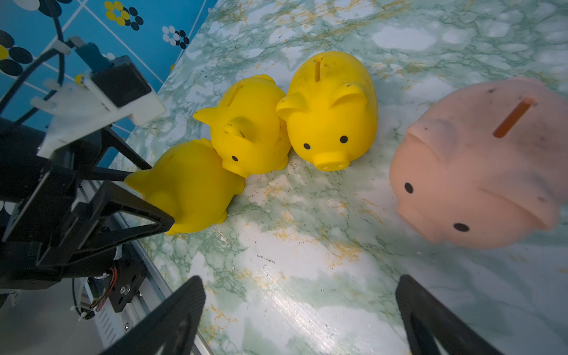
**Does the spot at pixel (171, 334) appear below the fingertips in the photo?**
Yes

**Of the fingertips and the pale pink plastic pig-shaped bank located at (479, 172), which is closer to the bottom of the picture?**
The fingertips

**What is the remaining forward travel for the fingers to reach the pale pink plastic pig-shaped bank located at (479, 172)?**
39 millimetres

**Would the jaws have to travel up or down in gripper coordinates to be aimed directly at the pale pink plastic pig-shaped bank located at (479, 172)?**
Up

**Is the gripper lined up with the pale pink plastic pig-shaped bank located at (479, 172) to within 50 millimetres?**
No

